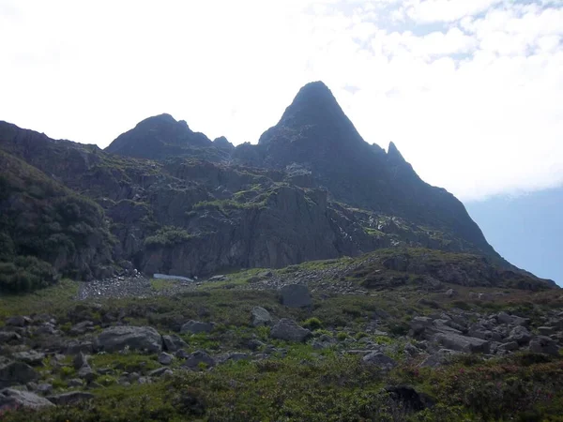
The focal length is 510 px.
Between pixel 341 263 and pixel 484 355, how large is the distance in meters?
41.9

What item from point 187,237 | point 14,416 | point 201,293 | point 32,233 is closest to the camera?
point 14,416

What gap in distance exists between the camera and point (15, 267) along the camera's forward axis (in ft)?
125

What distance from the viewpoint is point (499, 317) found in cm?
3022

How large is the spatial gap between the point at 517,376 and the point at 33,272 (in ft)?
119

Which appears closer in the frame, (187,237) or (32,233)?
(32,233)

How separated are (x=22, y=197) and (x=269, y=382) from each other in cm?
4318

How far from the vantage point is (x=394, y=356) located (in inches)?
715

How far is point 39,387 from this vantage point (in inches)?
500

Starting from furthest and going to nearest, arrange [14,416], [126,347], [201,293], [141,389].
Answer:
[201,293] → [126,347] → [141,389] → [14,416]

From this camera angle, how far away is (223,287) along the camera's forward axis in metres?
48.5

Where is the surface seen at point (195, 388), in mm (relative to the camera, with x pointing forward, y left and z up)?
(12188, 2039, -4223)

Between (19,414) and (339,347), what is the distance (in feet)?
41.7

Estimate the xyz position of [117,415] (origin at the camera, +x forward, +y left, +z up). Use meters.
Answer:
(10.66, 3.40, -4.26)

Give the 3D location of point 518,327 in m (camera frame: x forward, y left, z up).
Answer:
(25.70, -11.87, -5.85)

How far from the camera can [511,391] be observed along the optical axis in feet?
41.4

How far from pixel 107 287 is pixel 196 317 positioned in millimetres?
26138

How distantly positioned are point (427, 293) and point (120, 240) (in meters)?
45.1

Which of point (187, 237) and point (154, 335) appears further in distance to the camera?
point (187, 237)

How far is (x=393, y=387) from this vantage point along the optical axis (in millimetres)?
12695

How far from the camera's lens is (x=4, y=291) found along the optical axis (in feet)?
114

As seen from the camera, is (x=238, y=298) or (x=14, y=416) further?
(x=238, y=298)

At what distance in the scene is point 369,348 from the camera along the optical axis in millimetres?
20297
